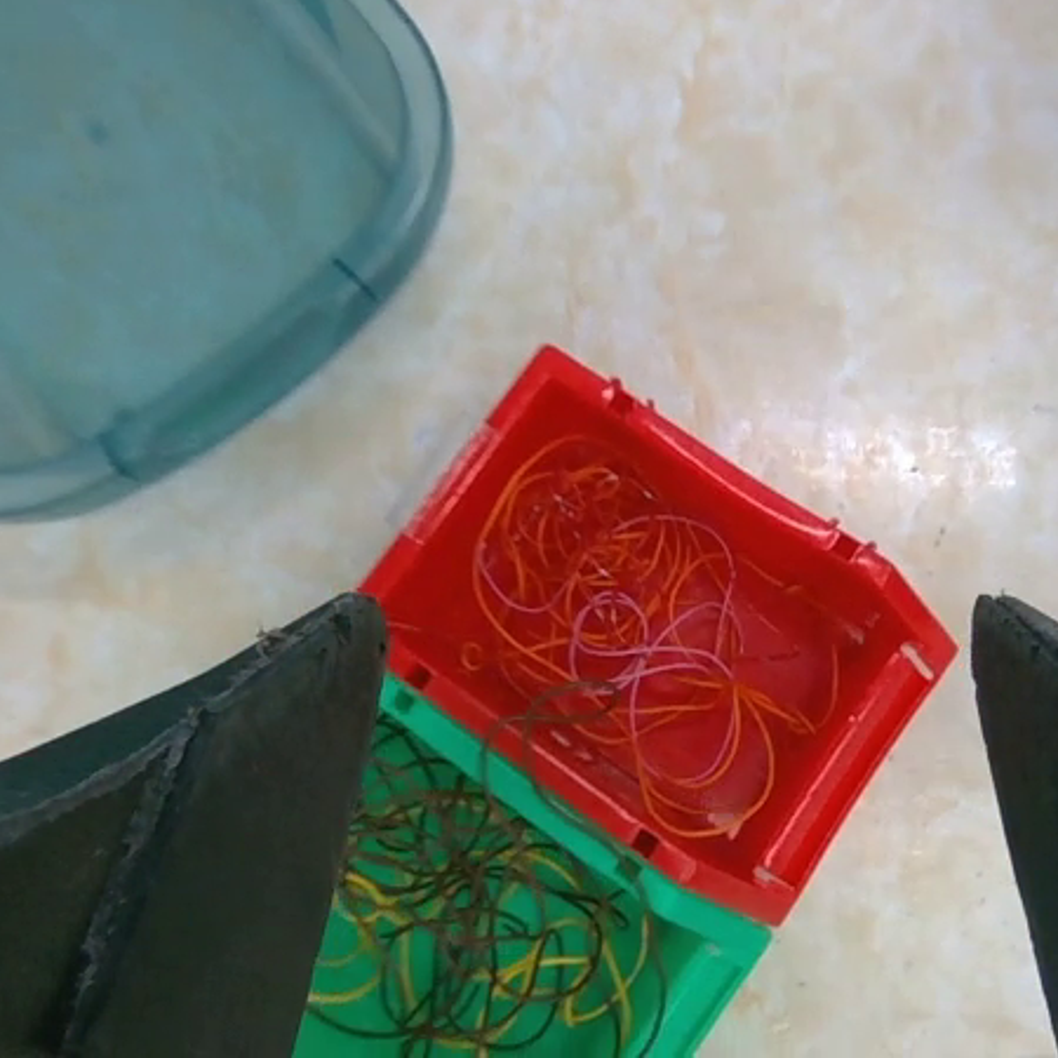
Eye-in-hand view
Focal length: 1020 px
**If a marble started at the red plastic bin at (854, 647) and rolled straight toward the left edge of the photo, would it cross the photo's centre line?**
Yes

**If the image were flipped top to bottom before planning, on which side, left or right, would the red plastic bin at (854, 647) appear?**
Right

